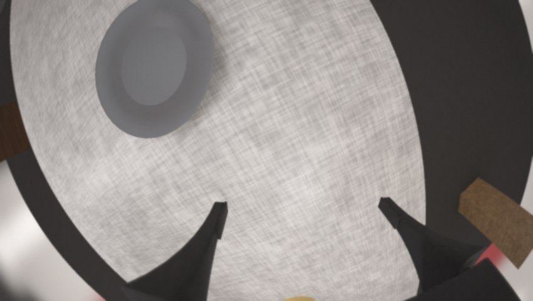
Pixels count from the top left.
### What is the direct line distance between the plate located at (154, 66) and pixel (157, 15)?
approx. 7.0 cm

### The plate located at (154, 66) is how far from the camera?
approx. 20.7 cm

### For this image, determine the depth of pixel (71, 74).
approx. 20.3 cm

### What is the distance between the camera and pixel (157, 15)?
approx. 17.9 cm

